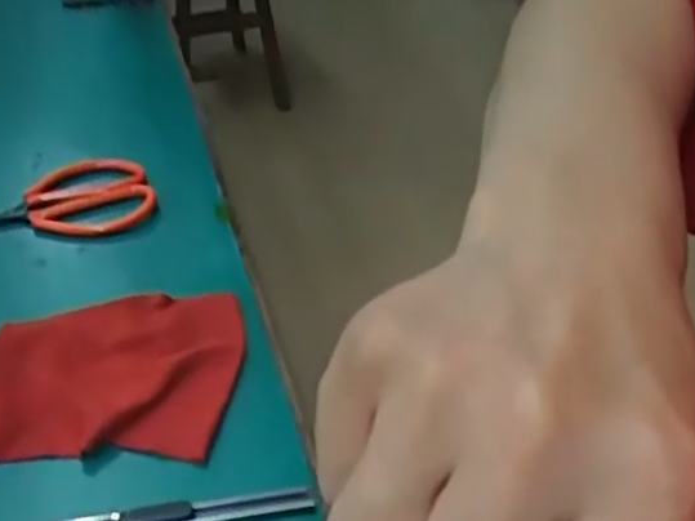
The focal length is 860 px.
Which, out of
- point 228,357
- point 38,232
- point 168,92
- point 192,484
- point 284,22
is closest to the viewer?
point 192,484

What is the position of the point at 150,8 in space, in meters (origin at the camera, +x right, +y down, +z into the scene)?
(-0.166, -0.212, 0.716)

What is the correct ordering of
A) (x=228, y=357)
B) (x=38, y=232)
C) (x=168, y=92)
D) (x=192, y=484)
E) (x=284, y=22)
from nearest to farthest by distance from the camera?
(x=192, y=484) < (x=228, y=357) < (x=38, y=232) < (x=168, y=92) < (x=284, y=22)

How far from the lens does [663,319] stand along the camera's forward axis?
0.621 ft

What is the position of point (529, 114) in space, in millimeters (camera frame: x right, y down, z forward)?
(88, -71, 422)

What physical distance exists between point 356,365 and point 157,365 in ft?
0.802

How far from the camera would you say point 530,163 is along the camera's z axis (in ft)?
0.754

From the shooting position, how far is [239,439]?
1.308 ft

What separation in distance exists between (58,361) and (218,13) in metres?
1.748

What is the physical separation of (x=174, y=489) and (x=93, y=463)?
3.8 cm

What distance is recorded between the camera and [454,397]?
16.9cm

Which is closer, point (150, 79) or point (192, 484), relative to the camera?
point (192, 484)

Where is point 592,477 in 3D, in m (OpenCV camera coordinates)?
(0.044, 0.039, 0.157)

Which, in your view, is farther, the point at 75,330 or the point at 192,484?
the point at 75,330

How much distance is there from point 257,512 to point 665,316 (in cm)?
22.1

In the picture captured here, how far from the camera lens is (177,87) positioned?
0.642 meters

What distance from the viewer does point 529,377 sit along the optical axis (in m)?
0.165

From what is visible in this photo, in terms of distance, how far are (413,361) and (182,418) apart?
23.8 cm

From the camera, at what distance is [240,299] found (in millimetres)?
460

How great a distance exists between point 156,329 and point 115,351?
25 mm

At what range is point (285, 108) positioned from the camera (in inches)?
84.02

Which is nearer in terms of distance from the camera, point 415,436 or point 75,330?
point 415,436

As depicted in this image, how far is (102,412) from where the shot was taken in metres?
0.390
